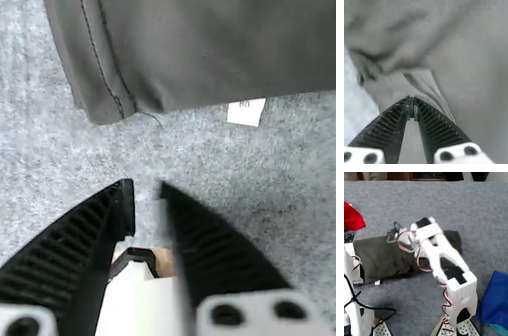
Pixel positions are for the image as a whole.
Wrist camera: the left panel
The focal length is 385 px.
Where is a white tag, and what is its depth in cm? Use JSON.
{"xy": [248, 111], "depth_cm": 18.3}
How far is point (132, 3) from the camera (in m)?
0.162
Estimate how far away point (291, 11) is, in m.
0.162
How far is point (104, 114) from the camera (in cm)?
18.4
